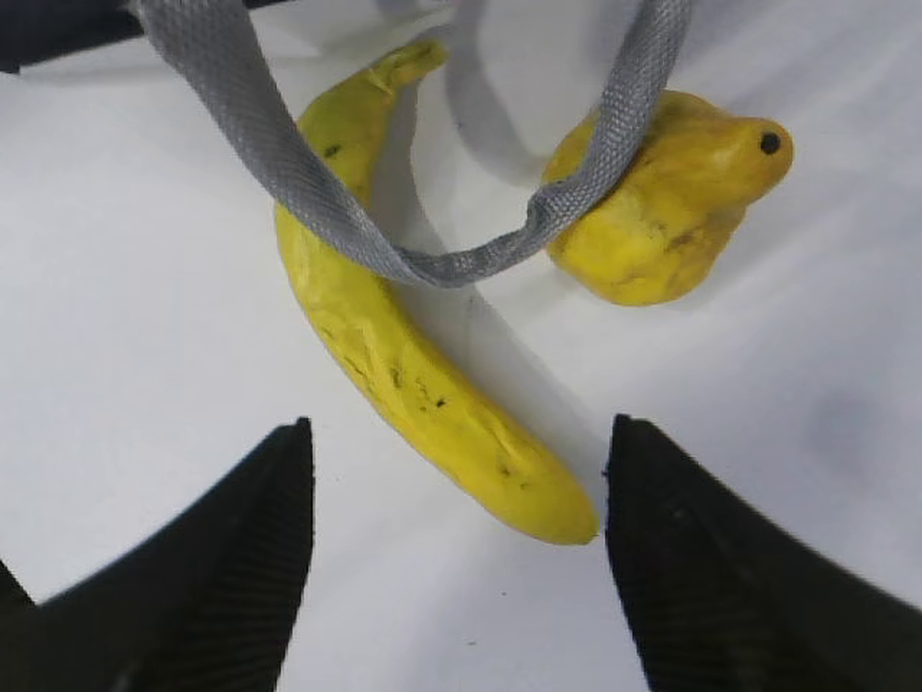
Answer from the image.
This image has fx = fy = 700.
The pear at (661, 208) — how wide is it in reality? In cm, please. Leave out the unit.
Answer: 3.9
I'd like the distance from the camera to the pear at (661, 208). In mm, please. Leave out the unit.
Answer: 219
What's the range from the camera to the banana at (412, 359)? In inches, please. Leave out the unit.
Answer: 9.3
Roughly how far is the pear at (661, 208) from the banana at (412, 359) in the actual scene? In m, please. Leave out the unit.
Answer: 0.094
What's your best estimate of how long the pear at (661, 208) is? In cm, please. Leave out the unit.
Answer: 7.1
